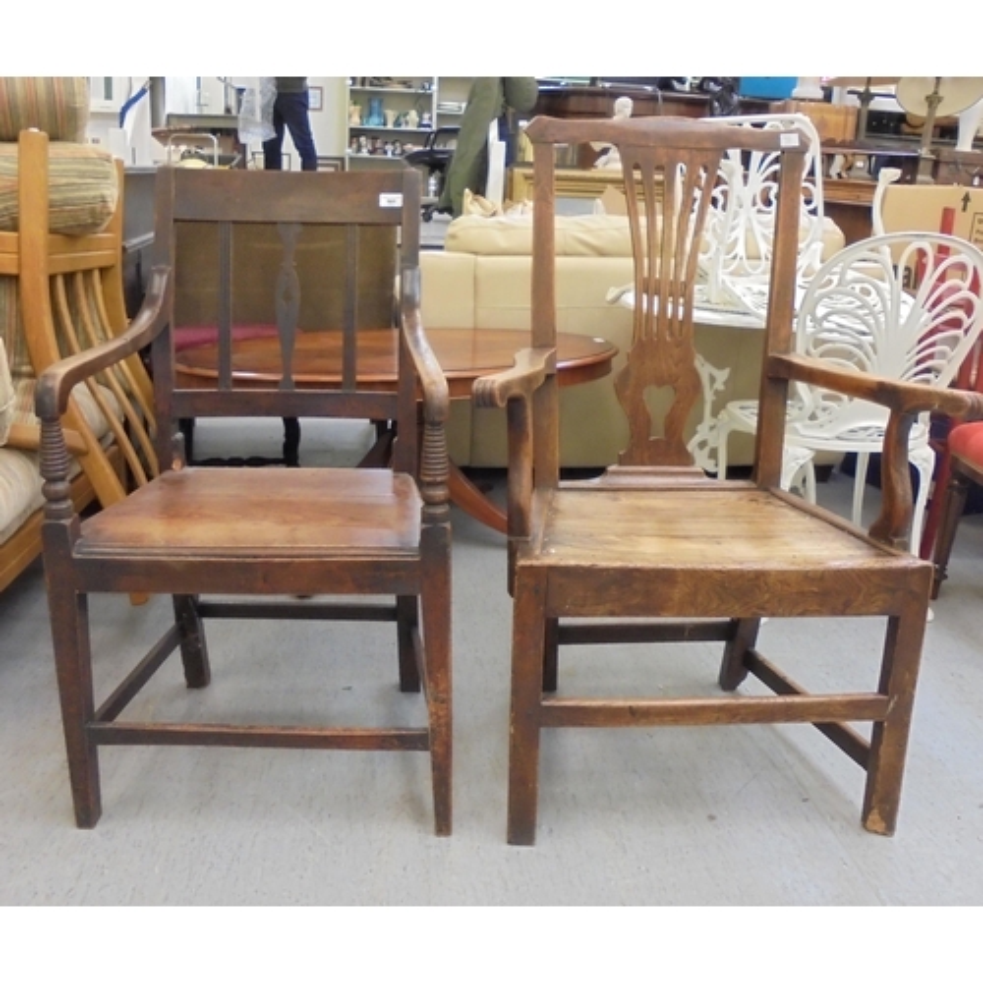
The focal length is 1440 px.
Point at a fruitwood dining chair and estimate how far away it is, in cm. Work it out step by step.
Position in the image: (262, 510)
Opposite edges: (221, 740), (309, 173)
Apparent span = √((309 - 221)² + (740 - 173)²) = 574 px
True span ≈ 83.1 cm
Depth = focal length · true span / apparent span = 1440 · 83.1 / 574 = 208.5 cm
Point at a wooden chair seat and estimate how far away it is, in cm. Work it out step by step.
Position in the image: (704, 551)
Opposite edges: (531, 543), (909, 563)
Apparent span = √((909 - 531)² + (563 - 543)²) = 379 px
True span ≈ 53.8 cm
Depth = focal length · true span / apparent span = 1440 · 53.8 / 379 = 204.4 cm
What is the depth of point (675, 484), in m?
2.280
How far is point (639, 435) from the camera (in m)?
2.288
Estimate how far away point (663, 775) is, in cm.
225.1
